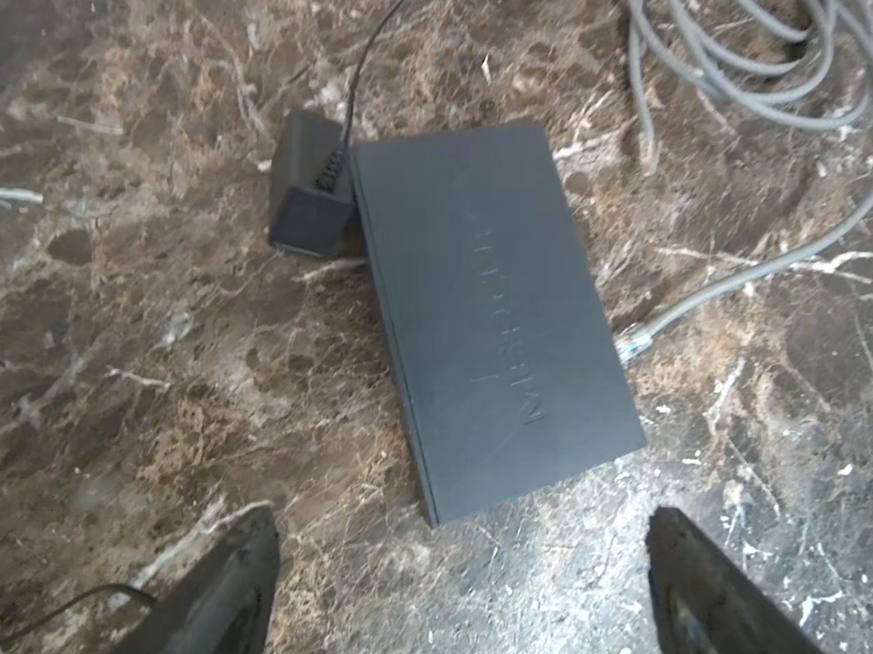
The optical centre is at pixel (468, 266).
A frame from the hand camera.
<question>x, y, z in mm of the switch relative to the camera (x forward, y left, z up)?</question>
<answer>(207, -11, -19)</answer>
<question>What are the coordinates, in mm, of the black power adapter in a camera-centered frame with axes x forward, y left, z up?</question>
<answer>(193, 64, 29)</answer>
